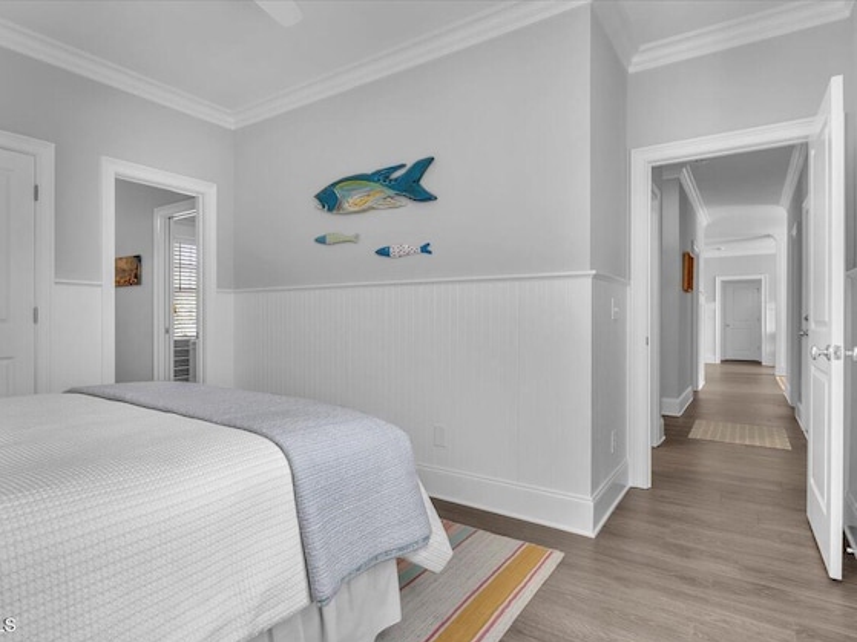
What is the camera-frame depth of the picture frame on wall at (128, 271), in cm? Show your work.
Opposite edges: (127, 255), (127, 287)
Physical span across the line of sight ≈ 31.6 cm
Span in pixels = 287 − 255 = 32 px
Focal length ≈ 530 px
Depth = focal length × physical span ÷ span in pixels = 530 × 31.6 ÷ 32 = 523.4 cm
